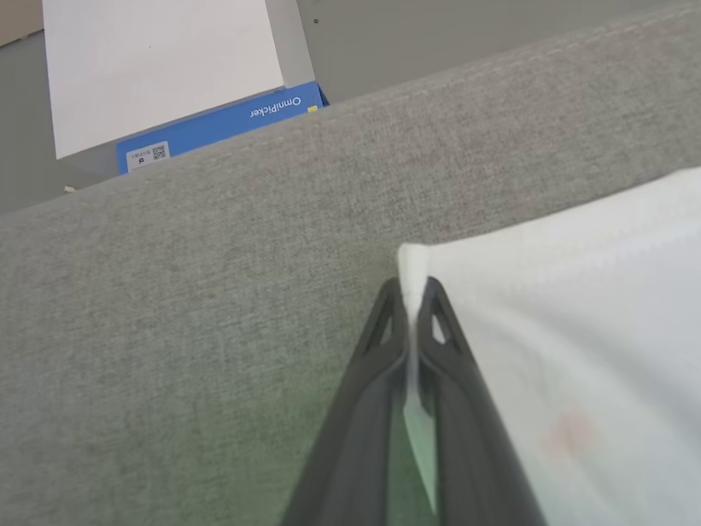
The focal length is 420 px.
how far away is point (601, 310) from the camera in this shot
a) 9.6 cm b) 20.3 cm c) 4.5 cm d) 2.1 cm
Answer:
a
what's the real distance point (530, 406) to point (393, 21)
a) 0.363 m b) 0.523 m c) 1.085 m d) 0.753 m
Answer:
b
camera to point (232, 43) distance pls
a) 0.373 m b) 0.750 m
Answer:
a
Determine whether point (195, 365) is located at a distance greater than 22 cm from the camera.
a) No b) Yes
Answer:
a
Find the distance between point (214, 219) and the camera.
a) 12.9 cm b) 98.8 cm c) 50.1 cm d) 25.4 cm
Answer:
a
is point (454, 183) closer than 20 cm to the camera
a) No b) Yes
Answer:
b
